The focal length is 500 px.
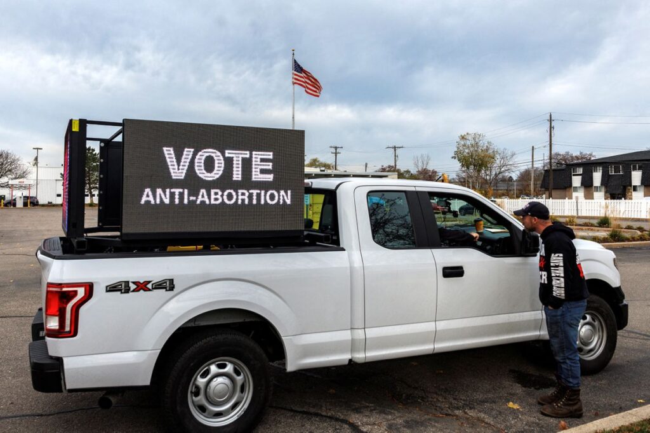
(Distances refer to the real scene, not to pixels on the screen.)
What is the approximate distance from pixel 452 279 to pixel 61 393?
355cm

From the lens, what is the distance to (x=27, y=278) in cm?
1016

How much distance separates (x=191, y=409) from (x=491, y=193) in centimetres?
4481

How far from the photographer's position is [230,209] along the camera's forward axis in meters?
3.55

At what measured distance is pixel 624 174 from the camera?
203 feet

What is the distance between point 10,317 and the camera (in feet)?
22.7

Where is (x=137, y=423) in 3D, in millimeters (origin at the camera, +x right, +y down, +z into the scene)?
(-1421, 1570, 3764)

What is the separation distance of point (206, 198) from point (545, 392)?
11.4 ft

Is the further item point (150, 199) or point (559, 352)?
point (559, 352)

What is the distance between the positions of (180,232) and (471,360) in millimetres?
3540

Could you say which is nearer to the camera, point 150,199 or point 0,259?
point 150,199

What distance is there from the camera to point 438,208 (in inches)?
177

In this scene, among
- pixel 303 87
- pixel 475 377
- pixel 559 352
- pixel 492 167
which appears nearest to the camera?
pixel 559 352

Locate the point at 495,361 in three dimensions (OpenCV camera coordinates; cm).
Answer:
(184, 156, 536)

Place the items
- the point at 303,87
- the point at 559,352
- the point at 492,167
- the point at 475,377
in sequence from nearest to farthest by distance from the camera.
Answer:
the point at 559,352, the point at 475,377, the point at 303,87, the point at 492,167

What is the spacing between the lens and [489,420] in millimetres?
3893

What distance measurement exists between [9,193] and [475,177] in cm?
6822

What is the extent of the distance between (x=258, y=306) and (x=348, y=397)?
1.46 metres

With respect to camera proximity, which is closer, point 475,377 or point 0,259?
point 475,377

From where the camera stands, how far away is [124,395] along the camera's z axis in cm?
435

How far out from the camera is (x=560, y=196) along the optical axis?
72562mm

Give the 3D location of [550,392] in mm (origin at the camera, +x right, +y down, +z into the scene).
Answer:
(2051, 1599, 4527)

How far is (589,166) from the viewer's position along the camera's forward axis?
66.2m
